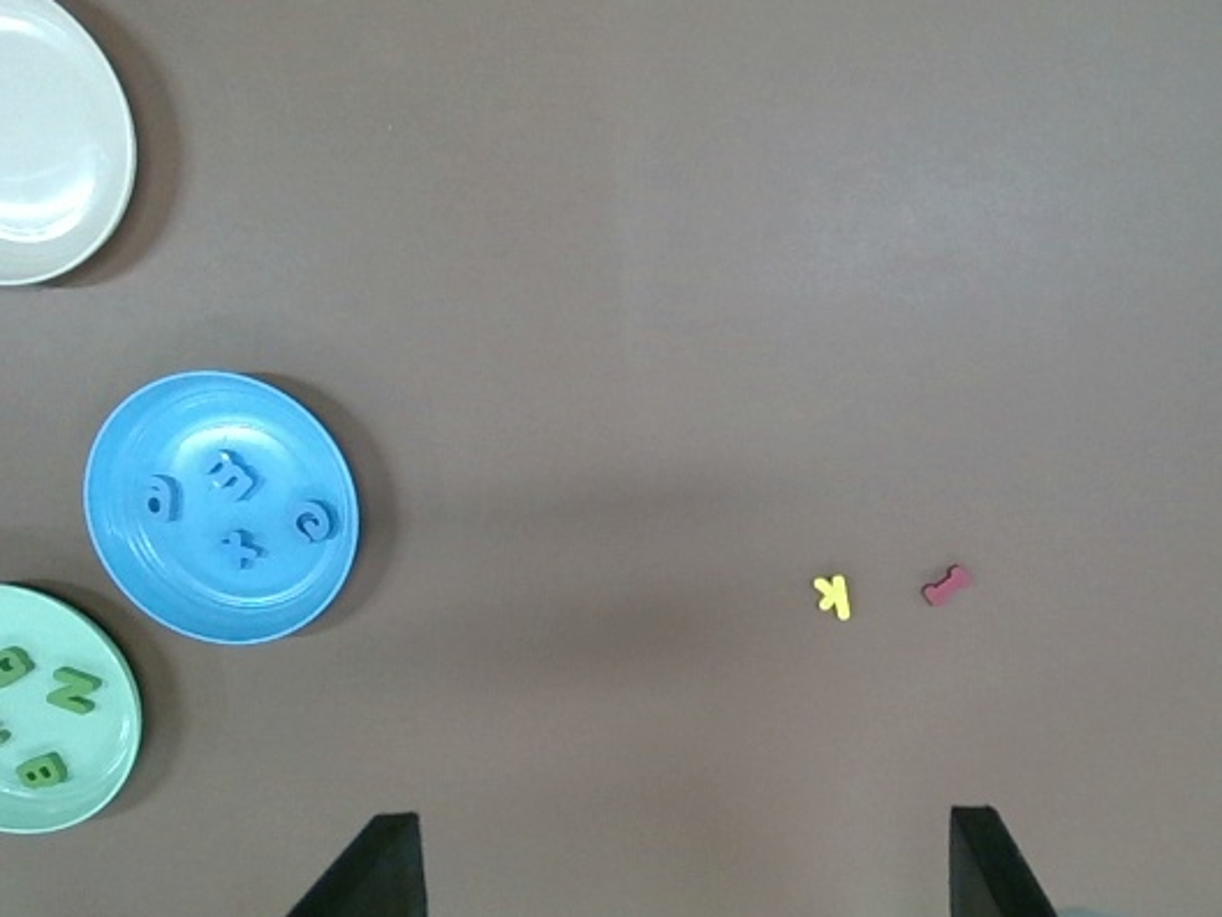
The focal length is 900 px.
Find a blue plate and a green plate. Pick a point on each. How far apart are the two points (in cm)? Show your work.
Blue plate: at (165, 580), depth ≈ 65.4 cm
Green plate: at (93, 781), depth ≈ 68.6 cm
Gap across the image ≈ 17.7 cm
Depth gap = 68.6 − 65.4 = 3.2 cm
Total distance = √(gap across the image² + depth gap²) = √(17.7² + 3.2²) = 18.0 cm
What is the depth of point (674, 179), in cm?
60.5
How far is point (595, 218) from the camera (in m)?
0.61
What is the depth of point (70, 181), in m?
0.61
